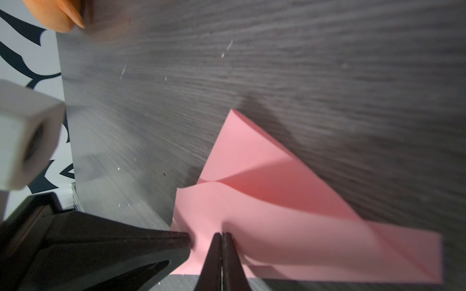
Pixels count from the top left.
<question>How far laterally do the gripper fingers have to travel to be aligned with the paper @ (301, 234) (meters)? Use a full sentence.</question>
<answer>The side offset from the fingertips to the paper @ (301, 234) works out to 0.034 m right.</answer>
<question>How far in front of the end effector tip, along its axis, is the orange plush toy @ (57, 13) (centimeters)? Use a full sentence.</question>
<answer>Depth-wise, along the approach, the orange plush toy @ (57, 13) lies in front of the fingers by 20.0 cm.</answer>
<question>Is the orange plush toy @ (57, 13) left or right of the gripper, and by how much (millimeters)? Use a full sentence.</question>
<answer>Measured sideways from the fingers, the position of the orange plush toy @ (57, 13) is 210 mm left.</answer>
